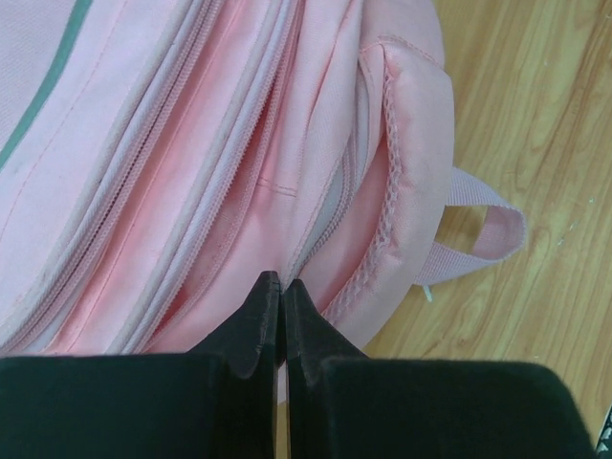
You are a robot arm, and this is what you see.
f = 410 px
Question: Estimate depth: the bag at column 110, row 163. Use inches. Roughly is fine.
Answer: About 5 inches.

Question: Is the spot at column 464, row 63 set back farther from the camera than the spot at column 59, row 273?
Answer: Yes.

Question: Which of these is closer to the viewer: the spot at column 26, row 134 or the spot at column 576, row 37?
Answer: The spot at column 26, row 134 is nearer the lens.

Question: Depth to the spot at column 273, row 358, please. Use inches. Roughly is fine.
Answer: Maybe 3 inches.

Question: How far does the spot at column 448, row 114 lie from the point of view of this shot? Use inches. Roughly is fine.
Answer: 6 inches or so.

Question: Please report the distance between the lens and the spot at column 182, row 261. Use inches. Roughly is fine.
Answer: Estimated at 5 inches.

